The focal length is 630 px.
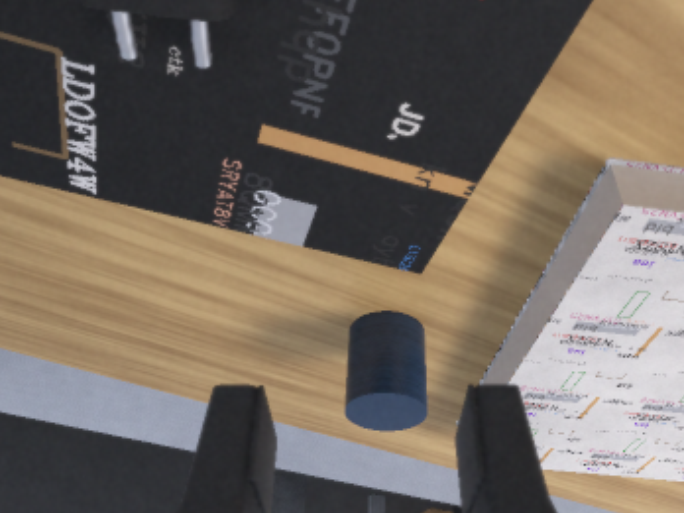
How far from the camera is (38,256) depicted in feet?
0.86

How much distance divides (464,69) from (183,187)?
99 millimetres

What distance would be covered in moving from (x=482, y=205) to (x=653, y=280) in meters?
0.07

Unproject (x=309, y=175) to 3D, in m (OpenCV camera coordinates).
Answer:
(-0.010, -0.026, 0.206)

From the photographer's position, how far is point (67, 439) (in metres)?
2.40

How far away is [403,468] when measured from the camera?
1.358ft

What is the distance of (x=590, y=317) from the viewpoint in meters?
0.23

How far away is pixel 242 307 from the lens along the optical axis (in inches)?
11.06

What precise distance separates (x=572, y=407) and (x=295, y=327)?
13.5cm

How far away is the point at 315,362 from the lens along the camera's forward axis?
1.027ft

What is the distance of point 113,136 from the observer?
0.652ft

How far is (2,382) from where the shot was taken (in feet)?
1.15

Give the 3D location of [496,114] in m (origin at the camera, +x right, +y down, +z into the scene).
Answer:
(0.045, -0.041, 0.184)

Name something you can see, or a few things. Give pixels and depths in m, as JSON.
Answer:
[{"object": "book", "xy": [295, 91], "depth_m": 0.182}, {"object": "cylinder", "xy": [386, 372], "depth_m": 0.256}]

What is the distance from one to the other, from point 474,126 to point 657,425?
0.654 feet
